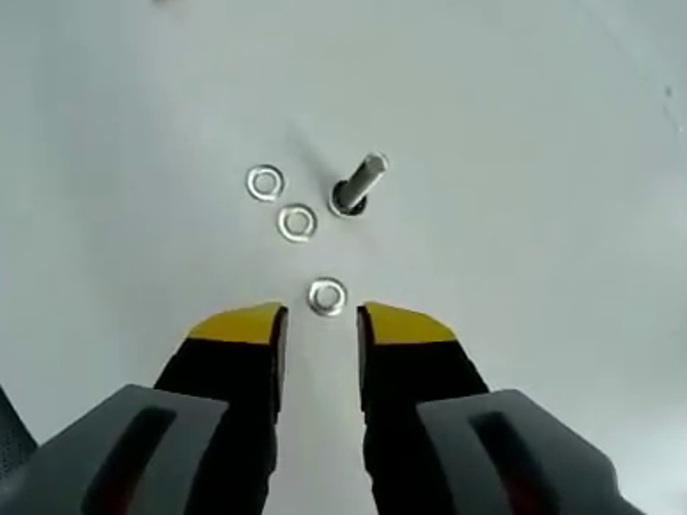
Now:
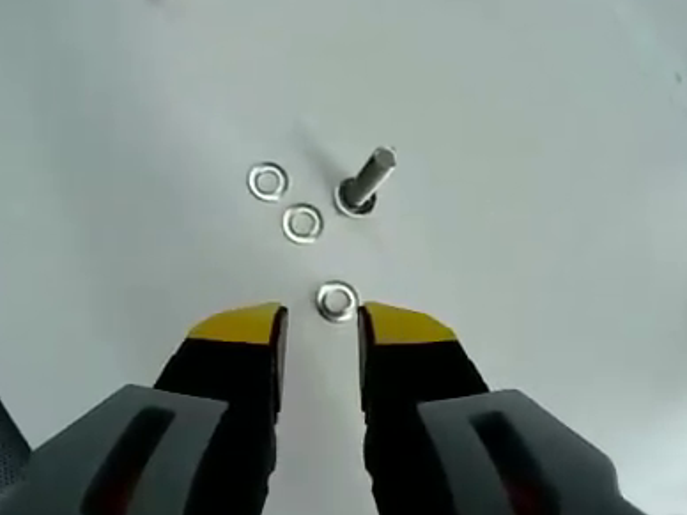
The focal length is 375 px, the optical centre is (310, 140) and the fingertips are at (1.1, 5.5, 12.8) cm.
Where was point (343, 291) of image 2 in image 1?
[333, 287]
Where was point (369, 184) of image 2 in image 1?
[360, 187]
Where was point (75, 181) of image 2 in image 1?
[79, 178]
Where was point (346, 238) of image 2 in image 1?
[338, 237]
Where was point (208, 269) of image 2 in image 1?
[206, 266]
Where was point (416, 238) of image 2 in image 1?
[406, 239]
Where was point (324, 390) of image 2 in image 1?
[314, 387]
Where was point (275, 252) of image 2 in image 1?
[270, 250]
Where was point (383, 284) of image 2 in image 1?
[377, 283]
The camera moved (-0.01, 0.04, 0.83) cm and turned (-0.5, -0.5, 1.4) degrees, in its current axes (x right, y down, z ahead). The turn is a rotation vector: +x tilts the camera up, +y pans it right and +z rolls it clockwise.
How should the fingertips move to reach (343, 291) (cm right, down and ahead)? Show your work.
Same point in image 1: (333, 287)
Lens distortion: small
Without the rotation = (333, 287) rotated by (0.5, 0.5, -1.4) degrees = (340, 283)
Shift in y = 283 - 291 = -8 px, too small to triangulate
Depth: about 16.2 cm
Right of the camera: about 1.5 cm
Down from the camera: about 7.0 cm
From the fingertips = (right, down, depth) - fingertips = (1.5, 7.0, 16.2) - (1.1, 5.5, 12.8) = (0.4, 1.5, 3.4) cm
If I closed now, would that point be between the fingertips? no
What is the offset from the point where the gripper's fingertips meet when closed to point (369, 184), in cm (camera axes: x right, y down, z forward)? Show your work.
Same point in image 1: (360, 187)
Lens distortion: small
Without the rotation = (360, 187) rotated by (0.5, 0.5, -1.4) degrees = (364, 182)
Shift in x = 364 - 369 = -5 px, too small to triangulate
Depth: about 14.4 cm
Right of the camera = (x - centre x) * depth / focal length = (369 - 310) * 14.4 / 375 = 2.3 cm
Down from the camera = (y - centre y) * depth / focal length = (184 - 140) * 14.4 / 375 = 1.7 cm
From the fingertips = (right, down, depth) - fingertips = (2.3, 1.7, 14.4) - (1.1, 5.5, 12.8) = (1.2, -3.8, 1.6) cm
If I closed now, would that point be between the fingertips? no
